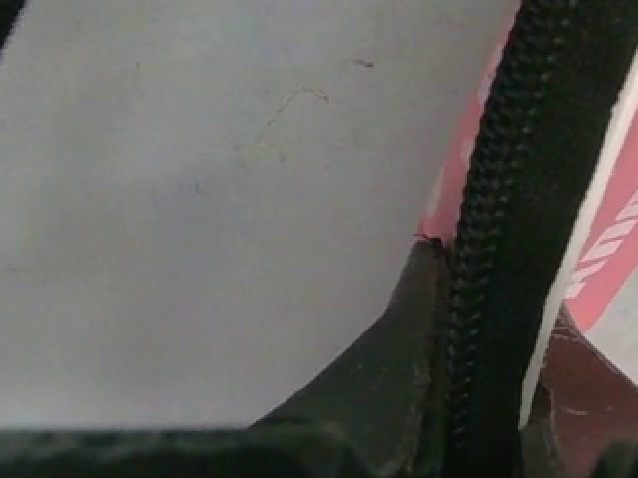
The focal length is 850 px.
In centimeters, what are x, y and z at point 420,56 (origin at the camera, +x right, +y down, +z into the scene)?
(2.6, -4.7, 21.6)

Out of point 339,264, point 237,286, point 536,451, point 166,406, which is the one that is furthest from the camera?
point 166,406

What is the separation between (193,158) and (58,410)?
0.140 m

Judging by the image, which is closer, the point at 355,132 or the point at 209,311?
the point at 355,132

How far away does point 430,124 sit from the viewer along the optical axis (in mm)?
222

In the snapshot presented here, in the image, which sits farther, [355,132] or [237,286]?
[237,286]

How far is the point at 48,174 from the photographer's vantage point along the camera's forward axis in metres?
0.310

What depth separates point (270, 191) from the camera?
0.260m

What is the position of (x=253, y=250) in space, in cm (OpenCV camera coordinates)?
(-1.9, 0.3, 27.3)

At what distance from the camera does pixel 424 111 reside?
0.727 feet

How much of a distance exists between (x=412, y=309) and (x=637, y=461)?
7.8 cm

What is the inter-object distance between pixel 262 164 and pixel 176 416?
0.367ft

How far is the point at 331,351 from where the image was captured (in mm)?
272

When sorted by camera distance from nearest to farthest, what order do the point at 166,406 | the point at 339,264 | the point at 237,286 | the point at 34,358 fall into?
the point at 339,264 < the point at 237,286 < the point at 166,406 < the point at 34,358

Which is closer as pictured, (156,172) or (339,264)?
(339,264)

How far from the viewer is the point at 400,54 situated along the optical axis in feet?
0.718

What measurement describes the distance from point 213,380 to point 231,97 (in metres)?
0.103

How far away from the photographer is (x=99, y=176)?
29.7 cm

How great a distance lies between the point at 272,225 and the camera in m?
0.265

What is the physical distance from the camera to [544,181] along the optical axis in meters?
0.075

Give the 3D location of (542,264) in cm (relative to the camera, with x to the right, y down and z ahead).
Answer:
(2.1, 0.2, 7.8)

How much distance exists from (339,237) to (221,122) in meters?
0.049

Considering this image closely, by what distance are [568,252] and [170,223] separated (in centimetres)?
22.1
